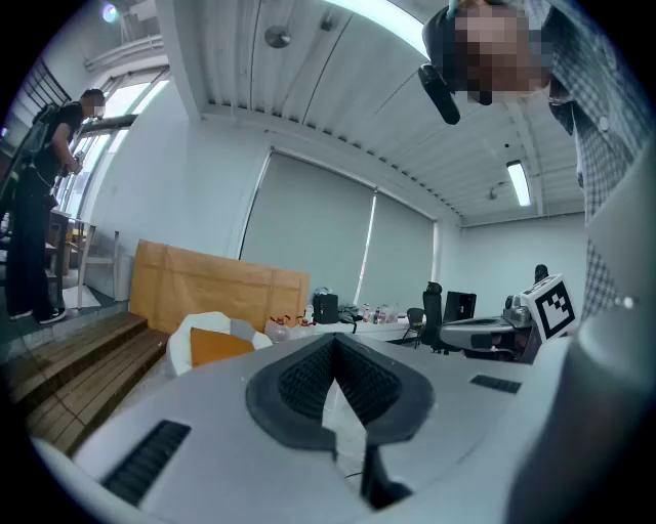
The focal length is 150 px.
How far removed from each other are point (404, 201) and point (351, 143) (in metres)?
1.363

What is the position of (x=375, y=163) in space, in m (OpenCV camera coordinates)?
(0.693, -1.465, 2.092)

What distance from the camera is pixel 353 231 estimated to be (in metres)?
2.241

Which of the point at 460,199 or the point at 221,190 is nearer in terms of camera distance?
the point at 221,190

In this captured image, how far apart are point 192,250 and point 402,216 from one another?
3130 mm

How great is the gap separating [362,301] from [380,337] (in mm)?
618

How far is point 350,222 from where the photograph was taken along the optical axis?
222.0 centimetres

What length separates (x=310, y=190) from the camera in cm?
199.0

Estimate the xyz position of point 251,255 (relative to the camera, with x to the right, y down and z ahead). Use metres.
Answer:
(-0.918, -0.045, 1.703)

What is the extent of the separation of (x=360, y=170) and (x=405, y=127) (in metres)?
0.864

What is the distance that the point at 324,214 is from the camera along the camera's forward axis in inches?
81.41

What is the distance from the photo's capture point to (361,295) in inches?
90.53

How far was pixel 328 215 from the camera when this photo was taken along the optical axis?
2.090 meters

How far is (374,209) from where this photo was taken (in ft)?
7.853

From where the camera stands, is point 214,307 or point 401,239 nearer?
point 214,307

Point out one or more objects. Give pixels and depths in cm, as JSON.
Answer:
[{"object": "brown board", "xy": [216, 280], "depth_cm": 136.3}, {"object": "cushion", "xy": [216, 347], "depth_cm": 82.3}]

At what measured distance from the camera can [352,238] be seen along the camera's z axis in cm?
223.2

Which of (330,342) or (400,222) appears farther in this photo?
(400,222)
